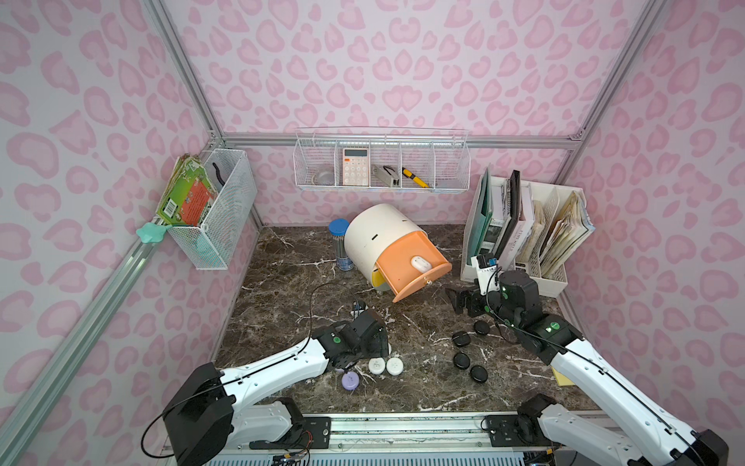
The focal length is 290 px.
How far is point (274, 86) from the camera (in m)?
0.859
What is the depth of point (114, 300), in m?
0.579
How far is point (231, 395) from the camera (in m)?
0.429
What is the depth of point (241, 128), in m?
0.951
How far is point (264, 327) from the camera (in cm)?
94.5
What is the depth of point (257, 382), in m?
0.461
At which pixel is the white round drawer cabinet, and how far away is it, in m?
(370, 229), 0.931 m
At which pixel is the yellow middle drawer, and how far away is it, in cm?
(377, 278), 87.4 cm
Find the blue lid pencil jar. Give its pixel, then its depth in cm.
(338, 227), 94.2 cm
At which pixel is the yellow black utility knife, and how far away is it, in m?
(408, 174), 1.003 m
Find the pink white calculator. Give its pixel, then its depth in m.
(356, 170), 0.973 m
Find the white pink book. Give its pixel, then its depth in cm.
(518, 238), 92.3 cm
